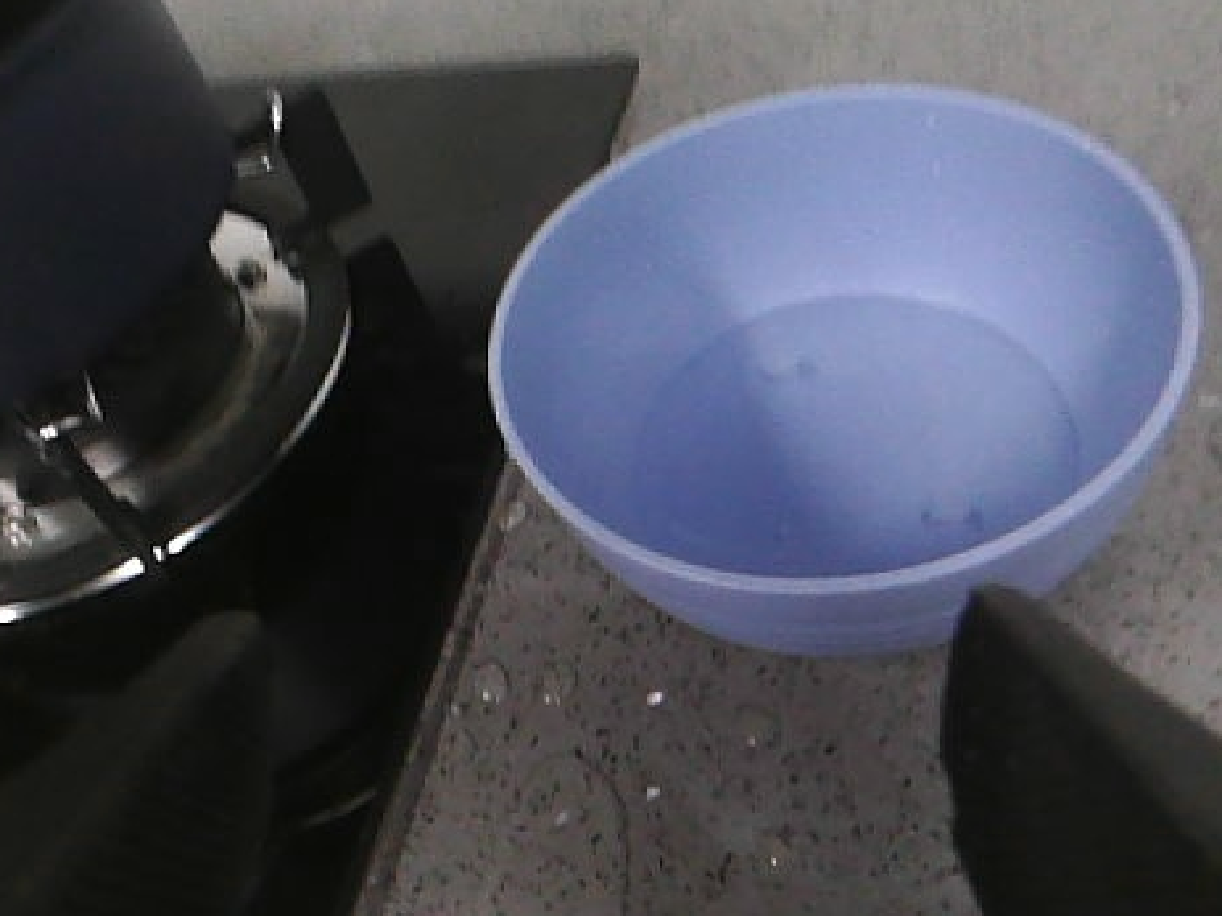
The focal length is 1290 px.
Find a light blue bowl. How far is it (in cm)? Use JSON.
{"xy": [843, 357], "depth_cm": 34.1}
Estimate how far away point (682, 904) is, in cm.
26.8
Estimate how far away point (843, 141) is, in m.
0.328
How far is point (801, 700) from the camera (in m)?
0.292
